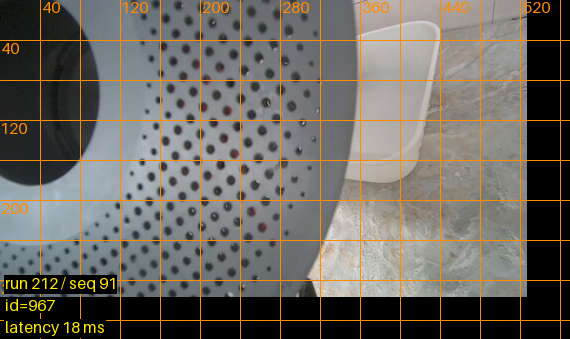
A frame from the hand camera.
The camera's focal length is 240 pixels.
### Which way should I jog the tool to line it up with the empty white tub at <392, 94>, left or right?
right

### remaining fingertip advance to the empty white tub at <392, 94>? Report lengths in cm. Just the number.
32.5

